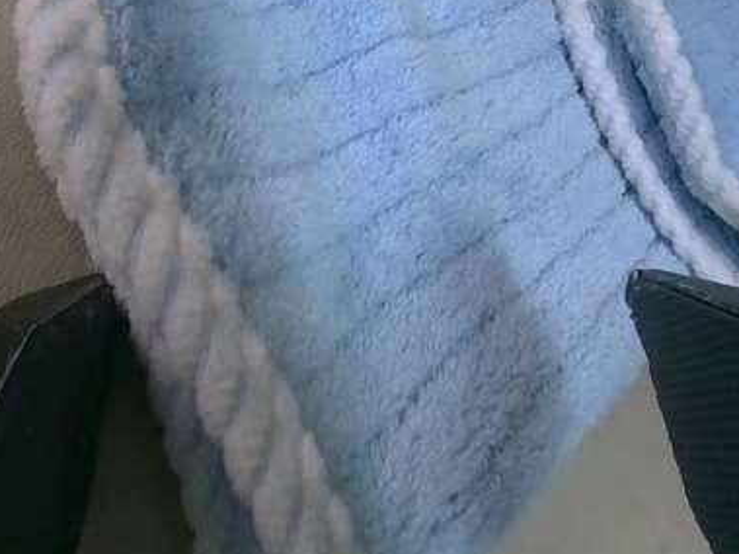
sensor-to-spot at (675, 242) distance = 15.4 cm
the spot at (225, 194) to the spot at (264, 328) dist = 1.6 cm
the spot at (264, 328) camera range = 8.9 cm
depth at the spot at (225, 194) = 8.9 cm
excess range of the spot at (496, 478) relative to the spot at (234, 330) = 2.9 cm
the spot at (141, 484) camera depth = 8.6 cm
